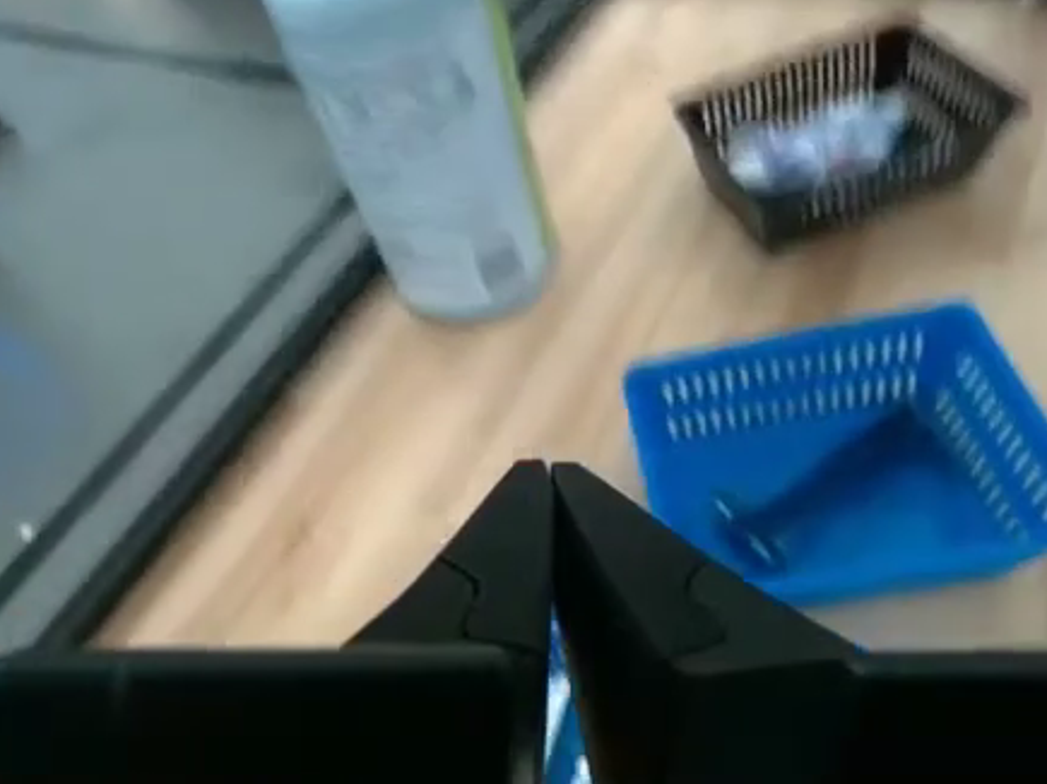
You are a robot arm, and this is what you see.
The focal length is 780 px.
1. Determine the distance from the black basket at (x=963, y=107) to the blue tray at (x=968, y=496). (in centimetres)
24.0 centimetres
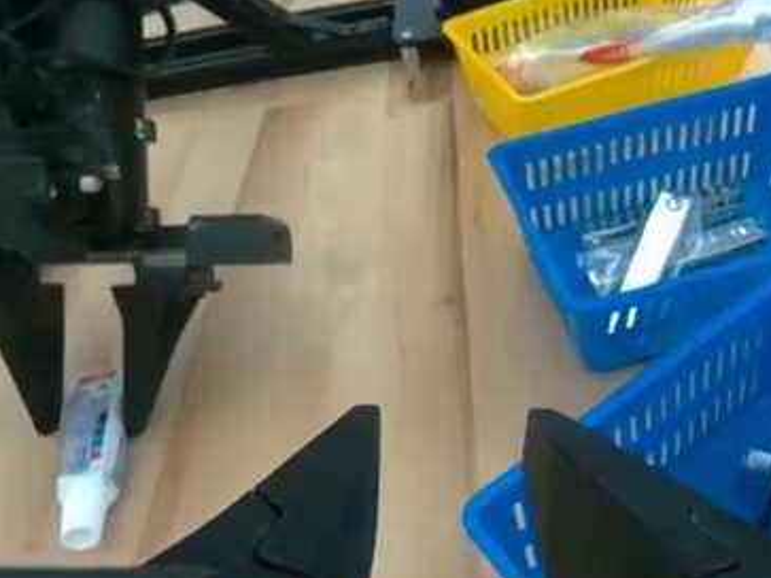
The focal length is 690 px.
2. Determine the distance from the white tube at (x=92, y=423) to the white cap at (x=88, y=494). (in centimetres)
3.8 centimetres
